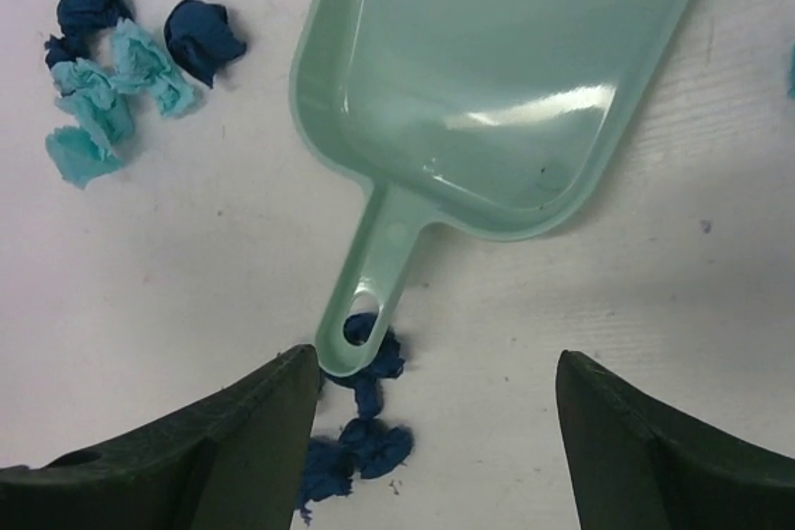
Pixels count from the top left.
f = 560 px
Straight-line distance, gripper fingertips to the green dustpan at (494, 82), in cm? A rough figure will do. About 13 cm.
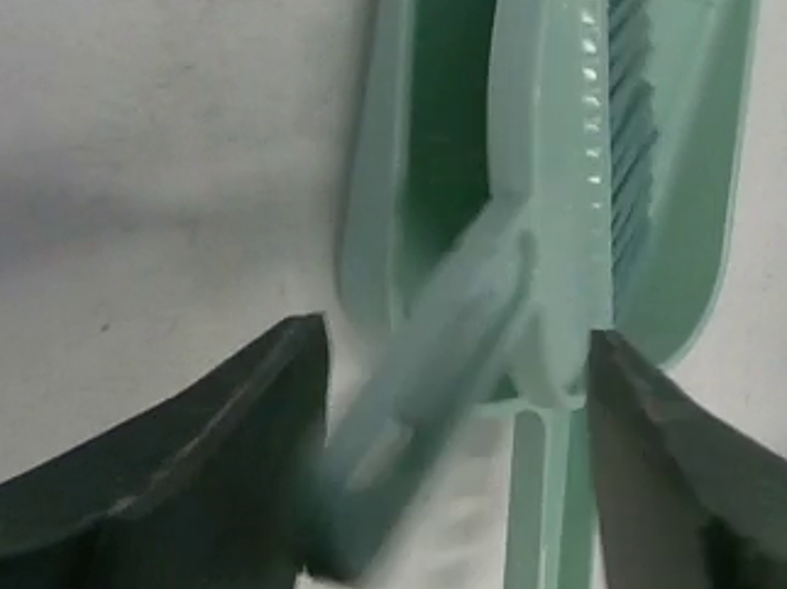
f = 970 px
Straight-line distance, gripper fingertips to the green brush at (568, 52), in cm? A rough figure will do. About 7 cm.
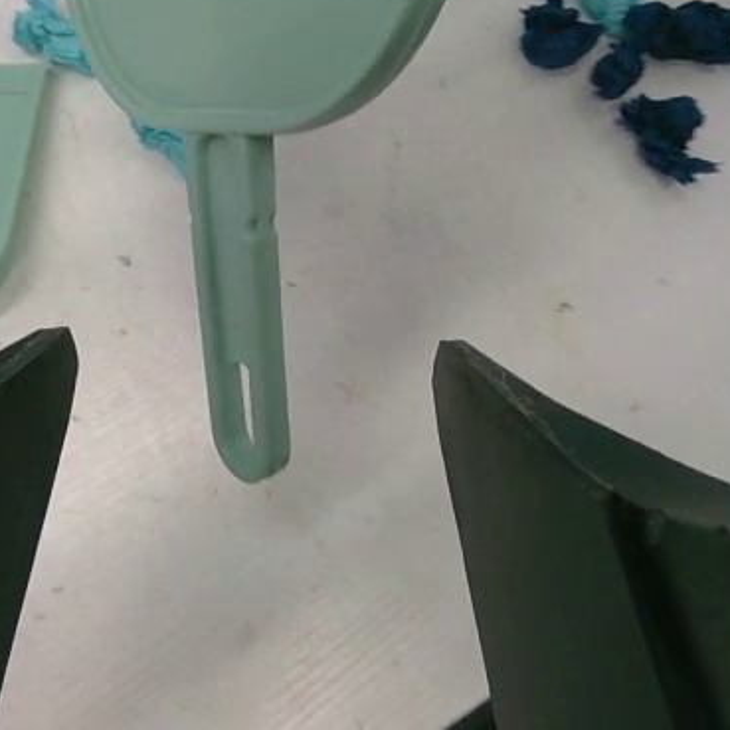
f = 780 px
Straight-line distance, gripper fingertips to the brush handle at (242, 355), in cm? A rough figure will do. About 3 cm.
